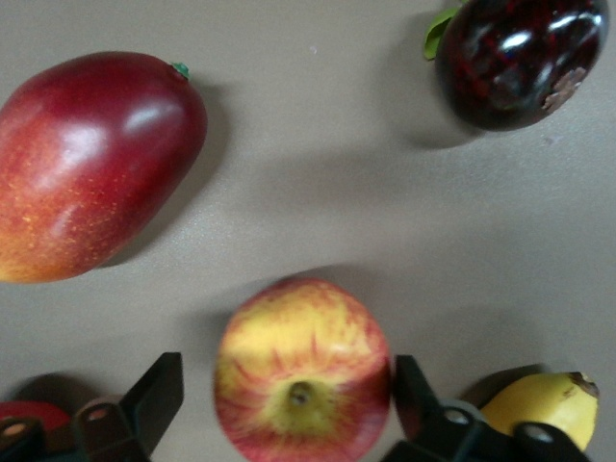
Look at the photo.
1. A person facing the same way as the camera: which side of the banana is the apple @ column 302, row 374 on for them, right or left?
left
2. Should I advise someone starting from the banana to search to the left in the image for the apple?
yes
